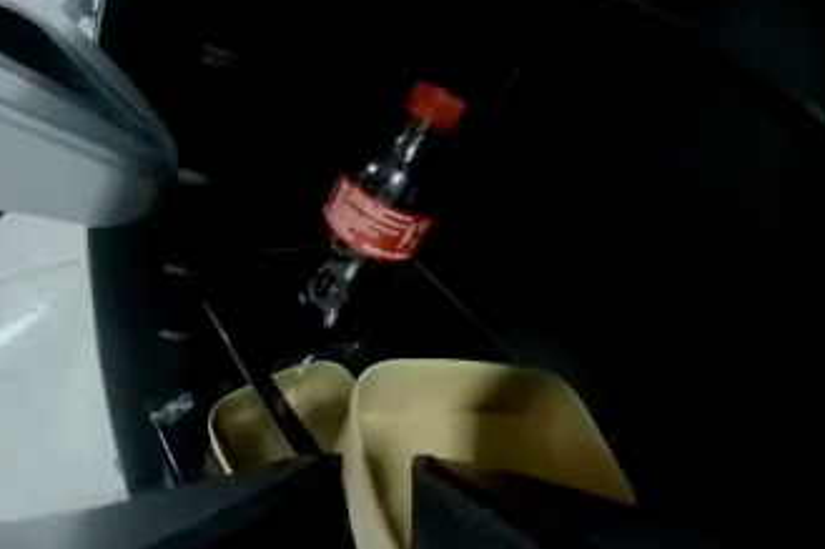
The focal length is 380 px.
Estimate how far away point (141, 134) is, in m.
0.09
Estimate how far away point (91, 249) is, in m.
0.18
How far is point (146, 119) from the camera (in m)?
0.10
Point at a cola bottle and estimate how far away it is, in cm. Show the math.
Position in the image: (369, 214)
Opposite edges: (336, 180), (426, 230)
Apparent size = sqrt((426 - 336)**2 + (230 - 180)**2) = 103 px
Real size ~ 5.4 cm
Depth = focal length * real size / apparent size = 380 * 5.4 / 103 = 19.9 cm
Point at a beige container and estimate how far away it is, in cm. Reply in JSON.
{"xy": [241, 429], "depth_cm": 31.9}
